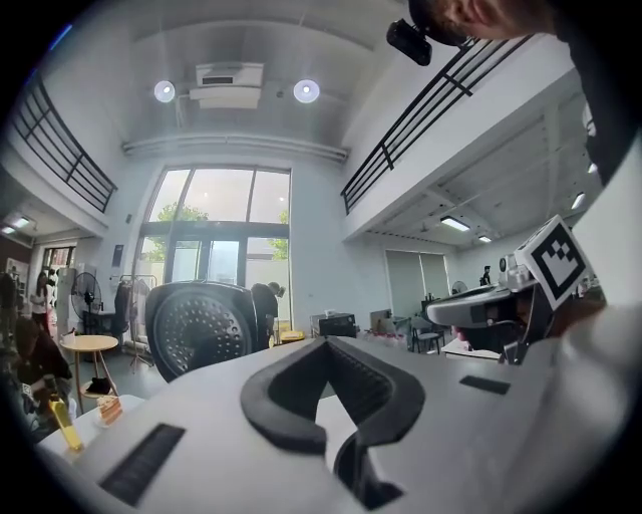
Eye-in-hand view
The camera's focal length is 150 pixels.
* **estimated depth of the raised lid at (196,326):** 25 centimetres
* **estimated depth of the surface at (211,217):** 276 centimetres
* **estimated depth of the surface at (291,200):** 321 centimetres
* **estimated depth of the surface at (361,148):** 293 centimetres
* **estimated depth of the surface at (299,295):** 278 centimetres
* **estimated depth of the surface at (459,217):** 265 centimetres
